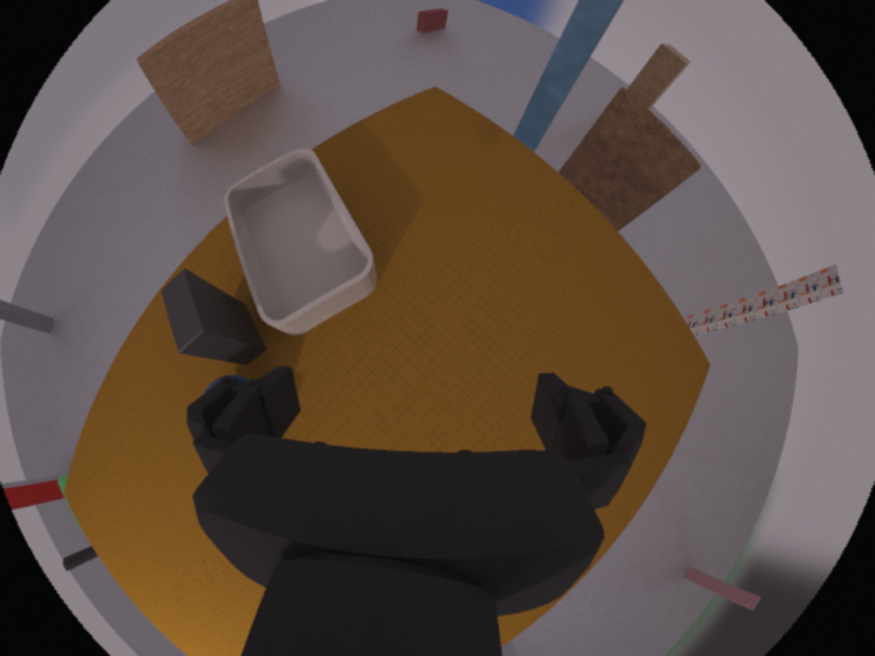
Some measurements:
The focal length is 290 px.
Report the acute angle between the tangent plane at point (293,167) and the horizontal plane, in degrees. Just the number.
90
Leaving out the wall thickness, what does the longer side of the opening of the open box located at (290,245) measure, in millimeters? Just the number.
180
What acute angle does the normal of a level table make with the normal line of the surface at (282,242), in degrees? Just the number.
0
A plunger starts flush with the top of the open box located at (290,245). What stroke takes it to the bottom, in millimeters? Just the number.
45
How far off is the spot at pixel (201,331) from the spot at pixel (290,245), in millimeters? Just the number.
158
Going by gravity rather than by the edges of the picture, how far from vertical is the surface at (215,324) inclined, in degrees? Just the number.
0
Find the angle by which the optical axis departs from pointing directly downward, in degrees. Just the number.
13
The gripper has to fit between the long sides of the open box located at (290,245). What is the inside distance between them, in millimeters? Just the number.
106
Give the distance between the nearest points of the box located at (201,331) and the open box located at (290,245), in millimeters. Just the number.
25
